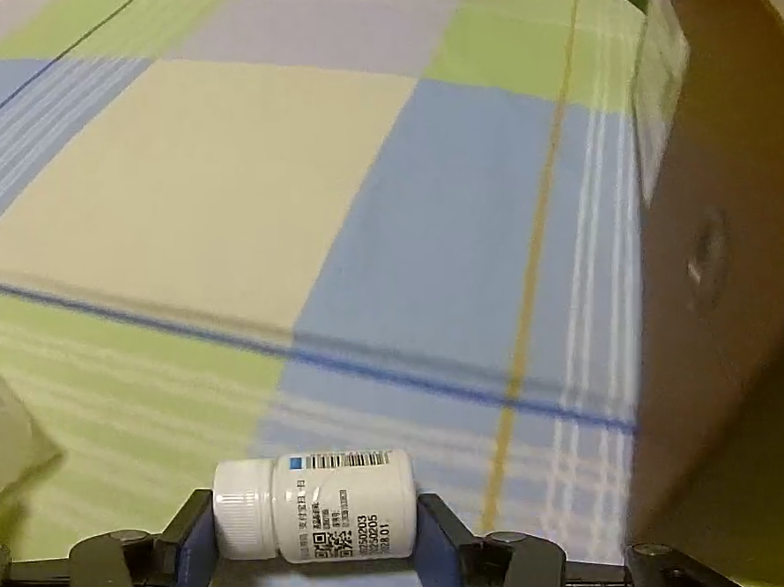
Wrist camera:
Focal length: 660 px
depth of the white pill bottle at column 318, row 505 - 13.1 cm
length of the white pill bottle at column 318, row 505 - 4.2 cm
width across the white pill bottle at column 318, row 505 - 2.4 cm
